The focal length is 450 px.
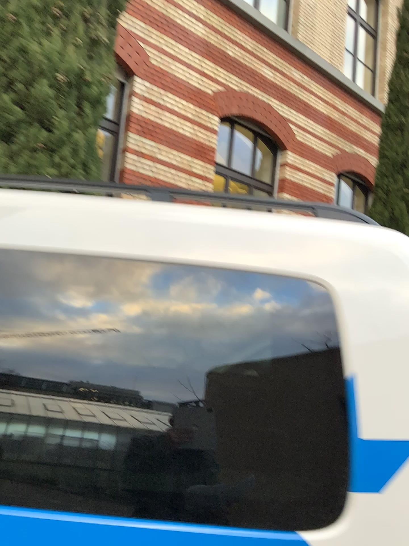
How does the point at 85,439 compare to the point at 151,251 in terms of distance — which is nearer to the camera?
the point at 85,439

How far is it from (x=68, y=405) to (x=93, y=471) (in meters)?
0.15

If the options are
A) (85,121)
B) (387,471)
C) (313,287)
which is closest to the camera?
(387,471)

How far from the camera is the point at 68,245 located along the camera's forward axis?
1.07m

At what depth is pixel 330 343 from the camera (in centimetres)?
97

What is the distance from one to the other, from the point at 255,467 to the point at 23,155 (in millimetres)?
3179

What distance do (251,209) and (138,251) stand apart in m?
0.33

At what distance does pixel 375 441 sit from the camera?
92cm

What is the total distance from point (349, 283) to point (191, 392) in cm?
43

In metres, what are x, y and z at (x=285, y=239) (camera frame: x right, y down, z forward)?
(0.19, -0.07, 1.08)

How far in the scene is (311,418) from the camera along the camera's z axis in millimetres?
943

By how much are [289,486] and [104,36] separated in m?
3.84

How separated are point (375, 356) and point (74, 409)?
0.65m

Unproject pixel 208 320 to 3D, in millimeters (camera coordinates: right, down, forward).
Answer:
(11, 116, 997)

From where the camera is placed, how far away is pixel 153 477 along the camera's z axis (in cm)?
93

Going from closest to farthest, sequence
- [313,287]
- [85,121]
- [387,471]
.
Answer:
[387,471], [313,287], [85,121]

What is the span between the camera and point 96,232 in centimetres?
109

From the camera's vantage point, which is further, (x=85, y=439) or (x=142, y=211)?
(x=142, y=211)

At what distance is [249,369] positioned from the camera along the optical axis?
0.98 m

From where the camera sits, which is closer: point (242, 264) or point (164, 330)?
point (164, 330)

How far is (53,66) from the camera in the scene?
3508 millimetres

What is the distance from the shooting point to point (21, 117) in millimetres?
3443

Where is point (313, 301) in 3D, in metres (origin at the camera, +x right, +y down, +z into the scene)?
(0.25, 0.08, 1.04)
